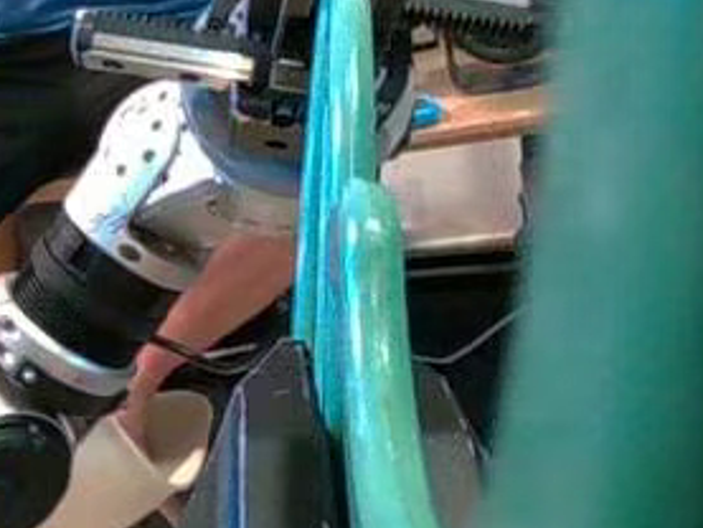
How far away from the viewer does pixel <623, 140> sit? Measure in m. Answer in a sentence.
Answer: The depth of pixel <623, 140> is 0.069 m.
what depth is pixel <315, 349> at
Measure in m. Answer in a sentence.
Answer: Looking through the camera, pixel <315, 349> is about 0.108 m away.
How far off is pixel <694, 79> from whoever took this picture? Measure in m. Answer in a sentence.
Answer: The distance between the lens and pixel <694, 79> is 0.066 m.
Tell me how far it is between pixel <409, 425> and pixel <600, 64>. Measure in m. Answer in a sentence.
Answer: A string stretched from pixel <409, 425> to pixel <600, 64> would measure 0.030 m.
Pixel <600, 64> closer than 0.04 m to the lens? (Y/N)
Answer: N
Please report the distance between the lens and pixel <285, 458>. Measure in m. Answer in a sentence.
Answer: The image puts pixel <285, 458> at a depth of 0.080 m.
Tell me the distance between the camera and pixel <658, 300>. Measure in m. Answer in a sentence.
Answer: The scene depth at pixel <658, 300> is 0.069 m.
